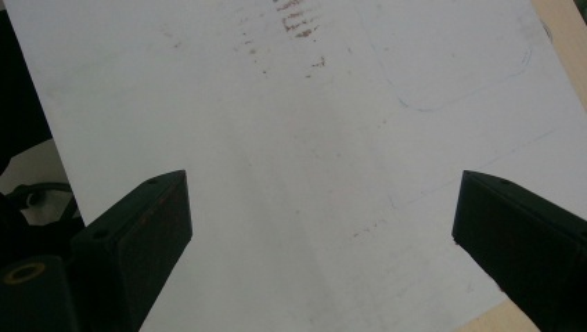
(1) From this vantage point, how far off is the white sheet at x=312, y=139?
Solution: 280 mm.
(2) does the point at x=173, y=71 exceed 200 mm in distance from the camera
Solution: Yes.
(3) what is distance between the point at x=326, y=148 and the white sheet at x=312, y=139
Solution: 16 mm.
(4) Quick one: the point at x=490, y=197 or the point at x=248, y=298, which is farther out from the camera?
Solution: The point at x=248, y=298.
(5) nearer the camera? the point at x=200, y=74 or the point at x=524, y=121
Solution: The point at x=200, y=74.
